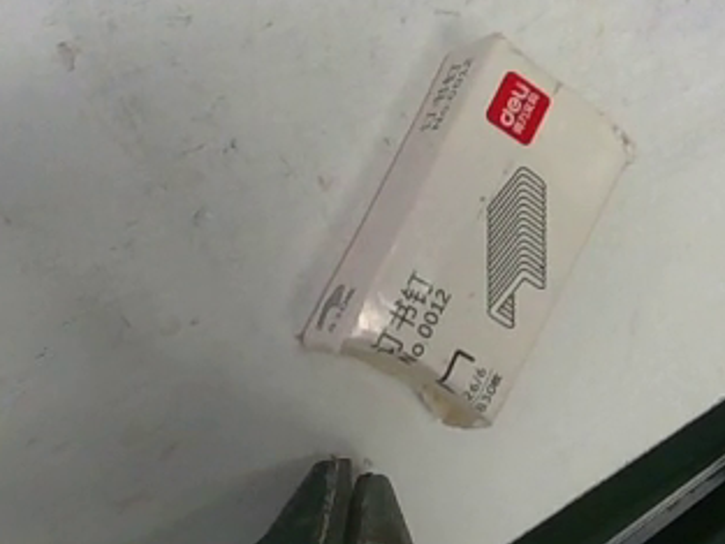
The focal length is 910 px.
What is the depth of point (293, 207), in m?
0.138
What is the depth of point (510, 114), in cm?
13.4
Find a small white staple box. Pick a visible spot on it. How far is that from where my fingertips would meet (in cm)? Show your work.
Where the fingertips would meet: at (351, 490), depth ≈ 14.9 cm
Small white staple box: at (441, 295), depth ≈ 13.4 cm
Forward = object depth − fingertip depth = 13.4 − 14.9 = -1.5 cm
Right of the fingertips ≈ 1.4 cm
Down from the fingertips ≈ -3.0 cm
Straight-line distance = √(forward² + right² + down²) = √((-1.5)² + 1.4² + (-3.0)²) = 3.6 cm
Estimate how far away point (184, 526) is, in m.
0.141
